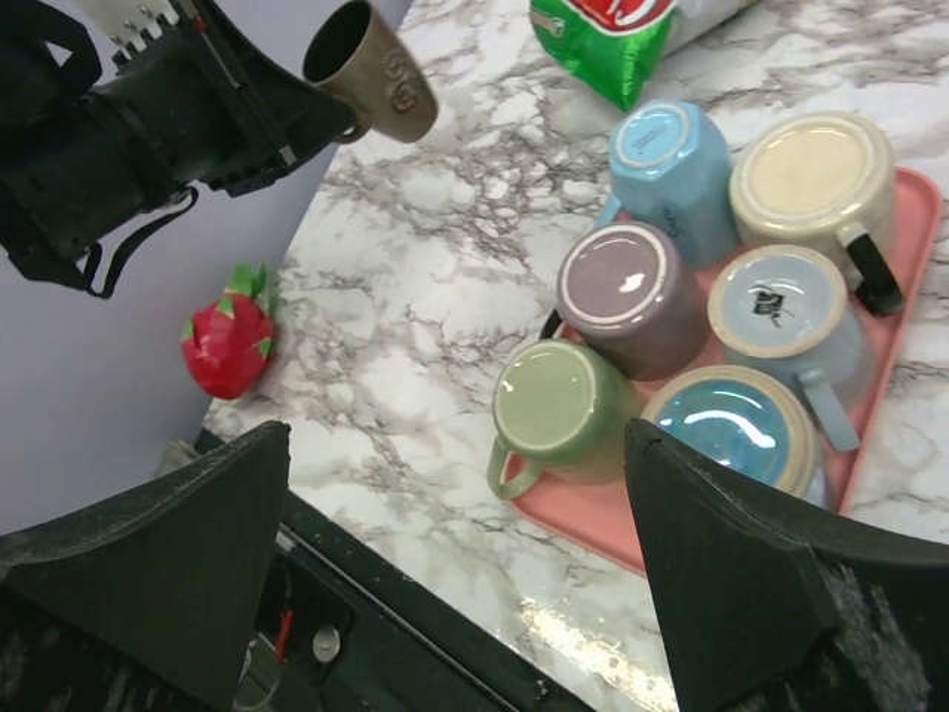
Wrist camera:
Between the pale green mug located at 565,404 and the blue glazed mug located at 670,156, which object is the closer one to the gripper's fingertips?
pale green mug
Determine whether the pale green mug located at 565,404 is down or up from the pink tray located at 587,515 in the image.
up
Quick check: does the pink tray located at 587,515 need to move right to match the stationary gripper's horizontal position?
nope
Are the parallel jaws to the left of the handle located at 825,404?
yep
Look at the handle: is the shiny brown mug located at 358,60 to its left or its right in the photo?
left
